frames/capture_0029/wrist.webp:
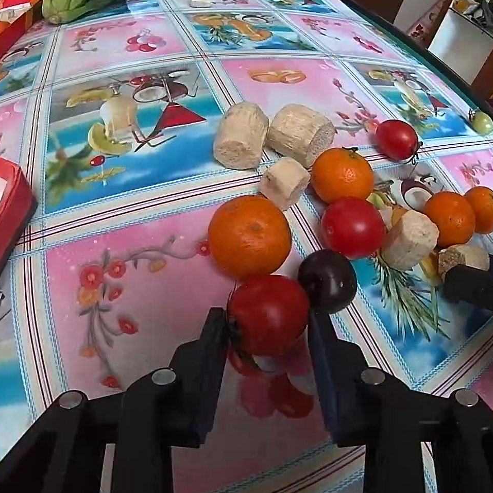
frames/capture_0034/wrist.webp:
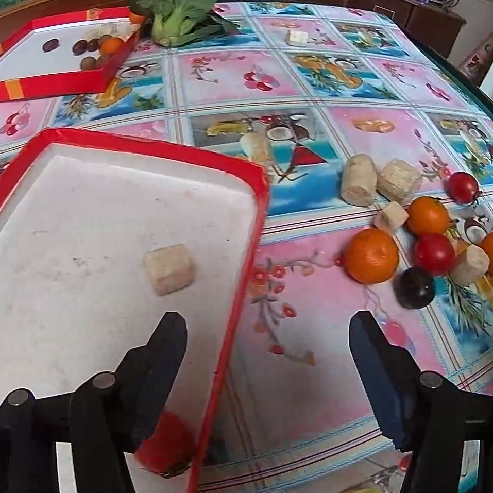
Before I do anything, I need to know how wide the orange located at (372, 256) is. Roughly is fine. The true width of the orange located at (372, 256) is 4 cm.
